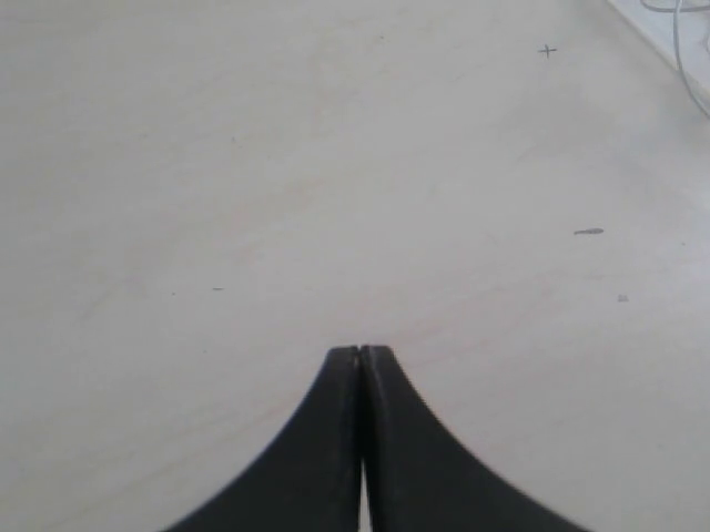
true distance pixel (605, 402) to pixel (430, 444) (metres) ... 0.172
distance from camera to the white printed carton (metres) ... no white printed carton in this image
